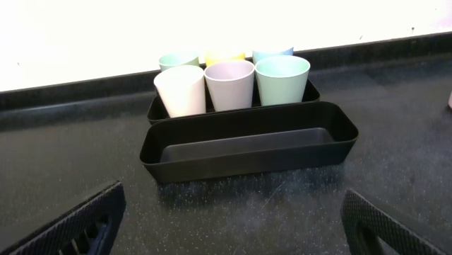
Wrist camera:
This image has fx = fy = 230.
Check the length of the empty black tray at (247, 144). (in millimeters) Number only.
269

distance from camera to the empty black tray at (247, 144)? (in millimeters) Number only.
337

